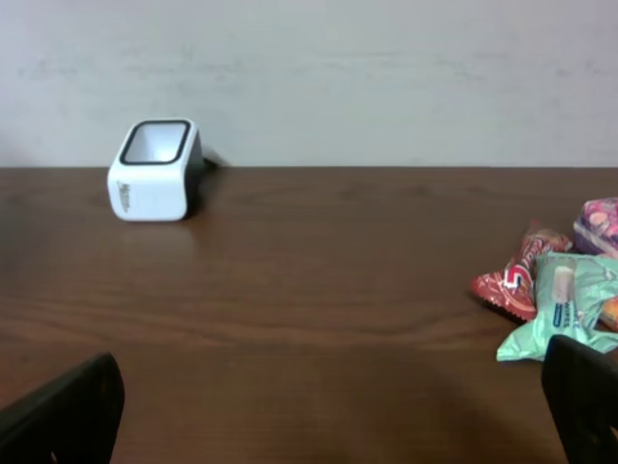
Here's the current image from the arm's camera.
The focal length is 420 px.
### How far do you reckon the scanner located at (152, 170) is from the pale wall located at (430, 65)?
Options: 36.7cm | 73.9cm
36.7cm

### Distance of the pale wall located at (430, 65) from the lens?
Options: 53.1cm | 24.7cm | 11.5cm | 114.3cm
53.1cm

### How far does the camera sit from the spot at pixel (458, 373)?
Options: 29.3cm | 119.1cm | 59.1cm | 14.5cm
29.3cm

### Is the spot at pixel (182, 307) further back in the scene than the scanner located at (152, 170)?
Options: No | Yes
No

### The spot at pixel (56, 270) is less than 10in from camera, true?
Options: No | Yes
No

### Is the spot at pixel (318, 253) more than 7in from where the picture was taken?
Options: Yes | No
Yes

